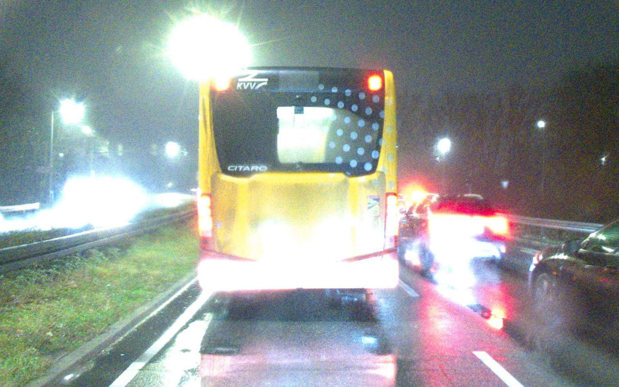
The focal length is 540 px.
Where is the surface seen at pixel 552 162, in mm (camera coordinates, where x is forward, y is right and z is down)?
(37076, 16778, -2010)

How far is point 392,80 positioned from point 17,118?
36.4 meters

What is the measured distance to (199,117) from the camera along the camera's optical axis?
21.0 ft

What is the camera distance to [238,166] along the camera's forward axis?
21.3 ft

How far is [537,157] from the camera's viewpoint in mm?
36748

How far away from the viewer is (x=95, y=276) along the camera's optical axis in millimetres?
8662

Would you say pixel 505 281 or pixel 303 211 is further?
pixel 505 281

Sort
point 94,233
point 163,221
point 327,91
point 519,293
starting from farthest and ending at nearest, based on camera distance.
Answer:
point 163,221, point 94,233, point 519,293, point 327,91

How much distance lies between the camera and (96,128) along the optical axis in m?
65.5

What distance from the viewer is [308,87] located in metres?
6.53

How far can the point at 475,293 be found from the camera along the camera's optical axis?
8.86 meters

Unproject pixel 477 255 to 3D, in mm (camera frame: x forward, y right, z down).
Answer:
(11045, 3440, 1203)

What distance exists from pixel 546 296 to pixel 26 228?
6989mm

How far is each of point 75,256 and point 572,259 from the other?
24.3ft

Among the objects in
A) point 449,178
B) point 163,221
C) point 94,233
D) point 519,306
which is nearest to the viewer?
point 519,306

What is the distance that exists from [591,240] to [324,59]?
3.56 meters

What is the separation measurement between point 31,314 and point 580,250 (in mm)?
5988

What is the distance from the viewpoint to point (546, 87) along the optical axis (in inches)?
1761

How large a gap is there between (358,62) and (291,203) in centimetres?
180

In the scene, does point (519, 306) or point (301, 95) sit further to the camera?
point (519, 306)

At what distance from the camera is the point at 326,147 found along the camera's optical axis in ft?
21.4

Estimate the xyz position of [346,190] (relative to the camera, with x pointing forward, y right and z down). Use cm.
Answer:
(653, 45, -3)
